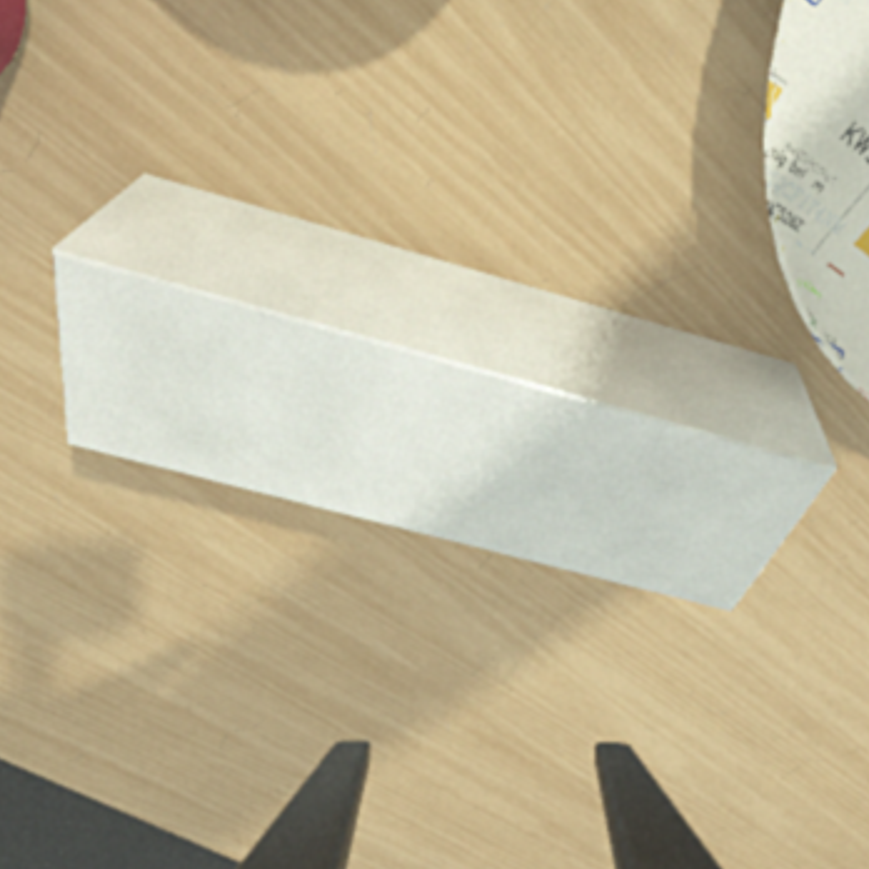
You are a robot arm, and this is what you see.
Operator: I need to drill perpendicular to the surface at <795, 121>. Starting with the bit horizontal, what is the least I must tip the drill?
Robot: 66°
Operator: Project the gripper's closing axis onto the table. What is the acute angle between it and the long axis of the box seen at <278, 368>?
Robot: 15°
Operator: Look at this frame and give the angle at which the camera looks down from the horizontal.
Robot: 51°
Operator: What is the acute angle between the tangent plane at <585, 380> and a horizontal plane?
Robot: 90°
